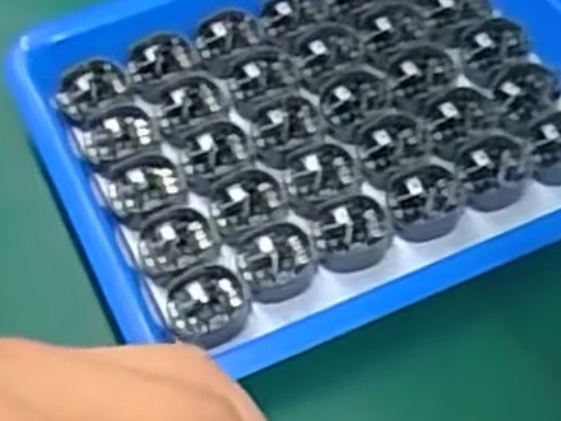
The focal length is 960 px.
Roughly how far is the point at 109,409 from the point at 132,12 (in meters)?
0.210

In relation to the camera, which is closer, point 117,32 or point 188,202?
point 188,202

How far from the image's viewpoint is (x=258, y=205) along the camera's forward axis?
35.1 cm

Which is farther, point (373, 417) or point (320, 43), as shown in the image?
point (320, 43)

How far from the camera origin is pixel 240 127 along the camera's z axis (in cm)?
37.2

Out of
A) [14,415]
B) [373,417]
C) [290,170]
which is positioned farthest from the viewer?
[290,170]

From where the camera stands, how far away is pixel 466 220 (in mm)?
355

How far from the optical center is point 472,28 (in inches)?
15.78

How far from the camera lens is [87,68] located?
38.6 cm

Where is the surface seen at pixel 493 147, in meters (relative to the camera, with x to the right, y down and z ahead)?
(0.079, -0.023, 0.365)

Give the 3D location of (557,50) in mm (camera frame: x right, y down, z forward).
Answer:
(108, -62, 387)

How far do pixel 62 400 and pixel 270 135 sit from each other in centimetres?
17.2

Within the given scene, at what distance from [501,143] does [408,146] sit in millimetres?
34

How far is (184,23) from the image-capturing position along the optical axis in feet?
1.305

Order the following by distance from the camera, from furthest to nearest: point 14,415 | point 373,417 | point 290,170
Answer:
1. point 290,170
2. point 373,417
3. point 14,415

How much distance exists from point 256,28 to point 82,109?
79 mm

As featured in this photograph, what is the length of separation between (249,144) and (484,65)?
0.335ft

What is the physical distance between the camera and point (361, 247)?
1.120 feet

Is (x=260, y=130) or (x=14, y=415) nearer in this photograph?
(x=14, y=415)

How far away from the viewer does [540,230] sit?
1.081ft

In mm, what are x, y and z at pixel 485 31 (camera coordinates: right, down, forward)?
(83, -72, 399)

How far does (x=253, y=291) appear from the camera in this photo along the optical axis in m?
0.331

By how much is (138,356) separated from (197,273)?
9.4cm
